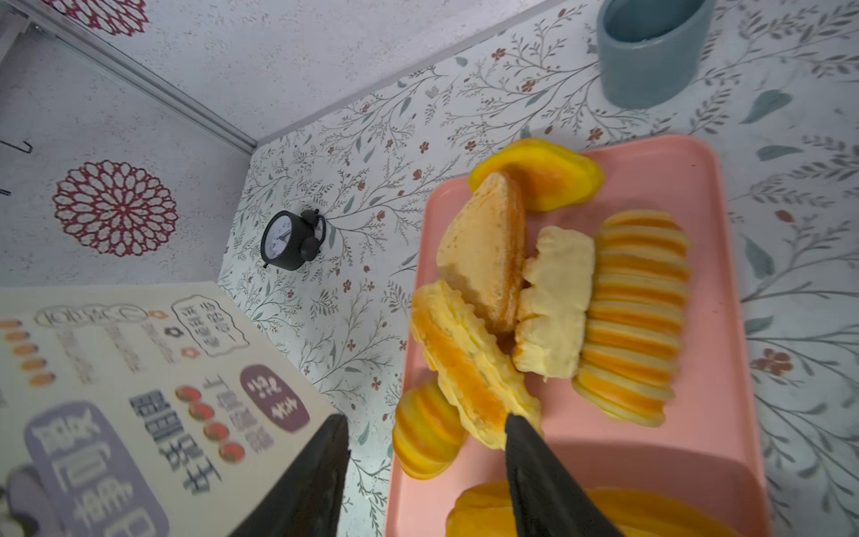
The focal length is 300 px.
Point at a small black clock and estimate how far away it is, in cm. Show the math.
Position in the image: (291, 245)
Edges: (293, 214), (293, 270)
Span in the image = 270 - 214 = 56 px
Physical span ≈ 8.4 cm
Distance from the camera = focal length * physical span / span in the image = 300 * 8.4 / 56 = 45.0 cm
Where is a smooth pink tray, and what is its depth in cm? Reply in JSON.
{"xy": [696, 461], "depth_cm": 20.1}
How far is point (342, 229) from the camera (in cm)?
46.7
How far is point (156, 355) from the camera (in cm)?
20.5
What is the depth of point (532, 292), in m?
0.232
